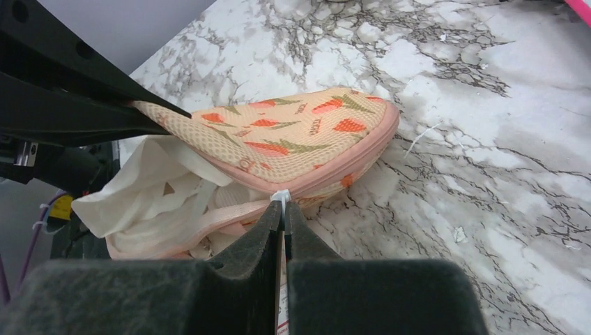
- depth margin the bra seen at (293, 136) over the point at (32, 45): 7cm
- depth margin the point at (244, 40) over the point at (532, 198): 27cm
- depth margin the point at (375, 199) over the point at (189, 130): 7cm
